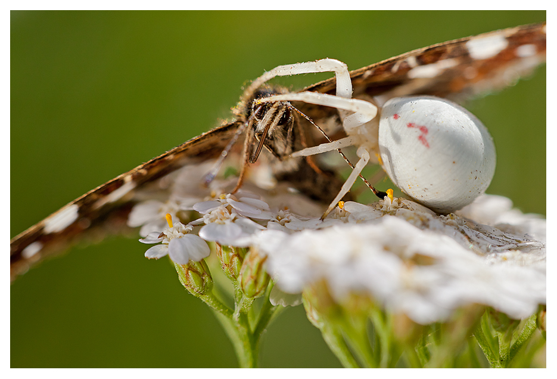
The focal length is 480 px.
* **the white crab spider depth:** 2.9 centimetres
